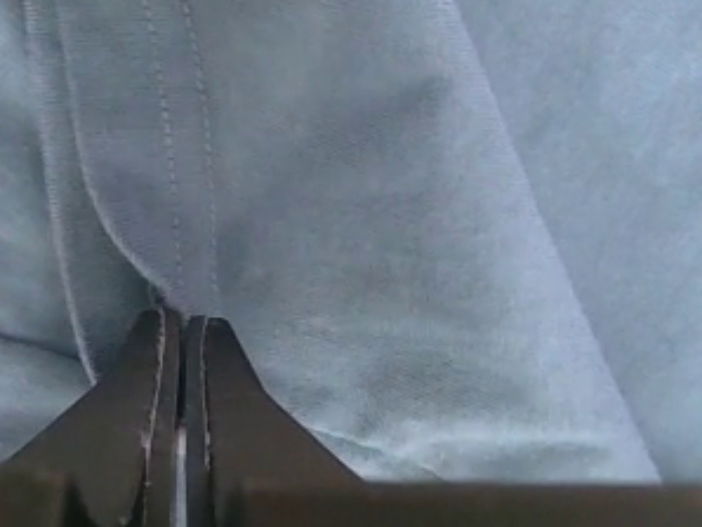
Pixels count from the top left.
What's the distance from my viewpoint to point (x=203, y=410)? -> 10.3 centimeters
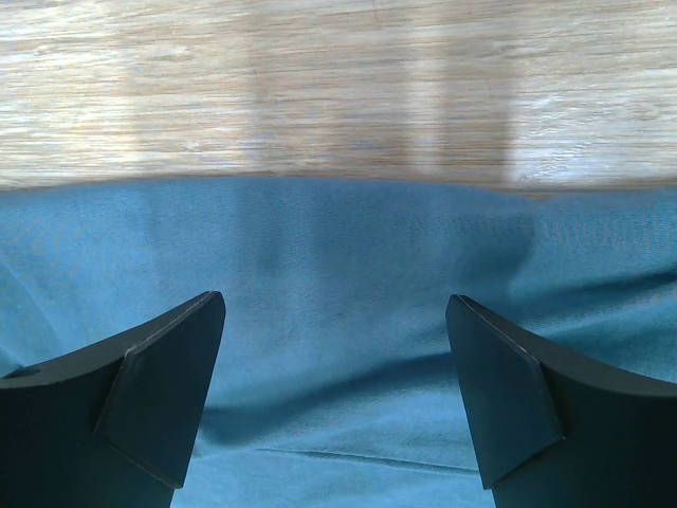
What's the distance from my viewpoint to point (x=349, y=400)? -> 18.7 centimeters
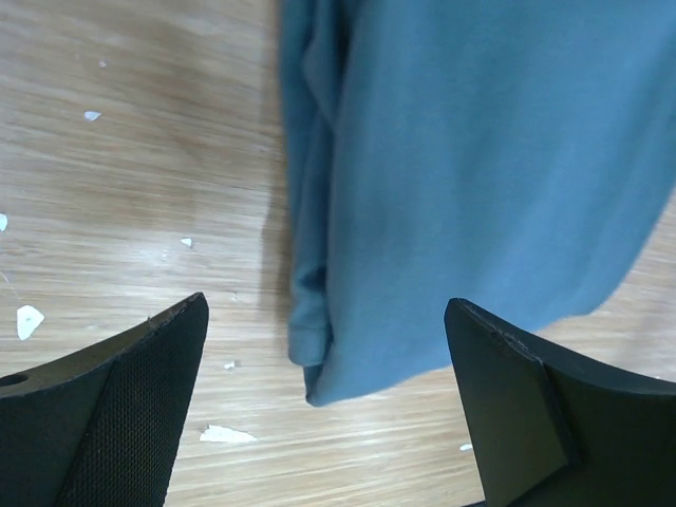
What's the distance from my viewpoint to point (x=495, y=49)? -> 16.5 centimeters
